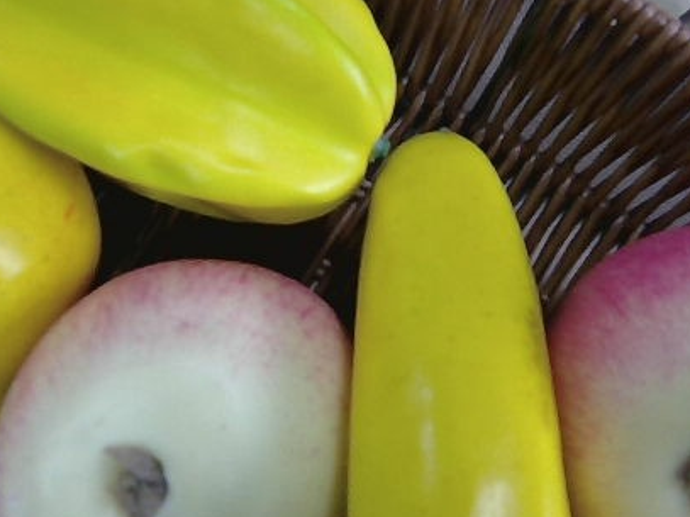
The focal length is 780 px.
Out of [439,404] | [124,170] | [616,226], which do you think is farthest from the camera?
[616,226]

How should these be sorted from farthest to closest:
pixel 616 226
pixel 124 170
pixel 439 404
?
pixel 616 226
pixel 124 170
pixel 439 404

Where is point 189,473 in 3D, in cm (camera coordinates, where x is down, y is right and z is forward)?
(3.9, -2.8, 14.5)

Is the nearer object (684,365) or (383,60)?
(684,365)

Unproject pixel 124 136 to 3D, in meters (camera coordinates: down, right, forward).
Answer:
(-0.024, -0.043, 0.157)

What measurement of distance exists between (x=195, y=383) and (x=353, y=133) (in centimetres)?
6.0

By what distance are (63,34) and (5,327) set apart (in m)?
0.059

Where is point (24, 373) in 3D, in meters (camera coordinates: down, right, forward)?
(0.023, -0.062, 0.157)

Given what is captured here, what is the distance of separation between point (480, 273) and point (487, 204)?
21 mm

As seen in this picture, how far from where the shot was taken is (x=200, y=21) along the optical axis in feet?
0.507

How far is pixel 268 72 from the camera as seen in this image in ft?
0.514

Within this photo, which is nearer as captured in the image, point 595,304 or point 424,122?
point 595,304

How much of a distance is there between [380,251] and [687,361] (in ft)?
0.209

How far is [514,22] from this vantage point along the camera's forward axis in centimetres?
18.9

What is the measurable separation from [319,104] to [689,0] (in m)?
0.116

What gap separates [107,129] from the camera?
15.7cm

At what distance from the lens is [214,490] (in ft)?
0.474

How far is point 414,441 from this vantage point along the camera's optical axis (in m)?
0.137

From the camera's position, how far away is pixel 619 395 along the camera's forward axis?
0.144 metres

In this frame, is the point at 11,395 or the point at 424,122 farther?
the point at 424,122

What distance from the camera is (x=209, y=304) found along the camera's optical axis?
0.155 metres

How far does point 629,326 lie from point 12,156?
12.6cm

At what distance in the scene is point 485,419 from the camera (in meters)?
0.137
